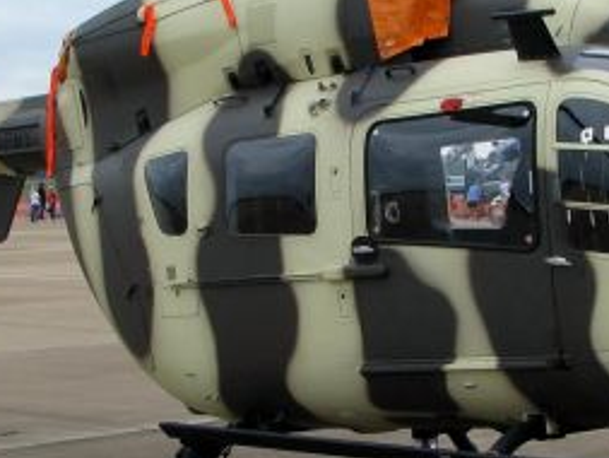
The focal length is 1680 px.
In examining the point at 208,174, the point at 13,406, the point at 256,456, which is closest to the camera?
the point at 208,174

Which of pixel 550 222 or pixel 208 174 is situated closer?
pixel 550 222

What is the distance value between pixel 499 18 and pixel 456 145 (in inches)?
21.3

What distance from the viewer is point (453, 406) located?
6946mm

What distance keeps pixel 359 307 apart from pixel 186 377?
1.24 metres

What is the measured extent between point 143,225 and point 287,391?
1183mm

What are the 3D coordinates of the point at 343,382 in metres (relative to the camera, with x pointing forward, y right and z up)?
(7.25, 0.17, -0.66)

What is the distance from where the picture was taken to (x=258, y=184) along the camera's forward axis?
7499 millimetres

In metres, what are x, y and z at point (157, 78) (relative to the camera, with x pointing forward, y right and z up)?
(8.17, -0.72, 0.74)

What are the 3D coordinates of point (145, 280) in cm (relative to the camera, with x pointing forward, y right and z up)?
(811, -77, -25)

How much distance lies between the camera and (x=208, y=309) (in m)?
7.77

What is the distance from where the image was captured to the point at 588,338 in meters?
6.39

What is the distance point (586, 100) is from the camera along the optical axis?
6.41 metres

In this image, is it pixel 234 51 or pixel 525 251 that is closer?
pixel 525 251

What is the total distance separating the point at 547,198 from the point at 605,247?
303 mm

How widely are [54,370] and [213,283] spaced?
6.82m

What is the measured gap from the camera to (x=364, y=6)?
729cm

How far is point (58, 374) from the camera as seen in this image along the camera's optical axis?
45.7 ft

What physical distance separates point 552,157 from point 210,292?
6.54ft

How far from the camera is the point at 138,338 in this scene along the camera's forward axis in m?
8.22

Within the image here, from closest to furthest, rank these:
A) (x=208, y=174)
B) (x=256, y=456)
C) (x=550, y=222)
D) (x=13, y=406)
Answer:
(x=550, y=222) → (x=208, y=174) → (x=256, y=456) → (x=13, y=406)

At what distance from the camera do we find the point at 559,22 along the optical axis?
6.98 m

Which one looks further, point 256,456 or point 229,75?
point 256,456
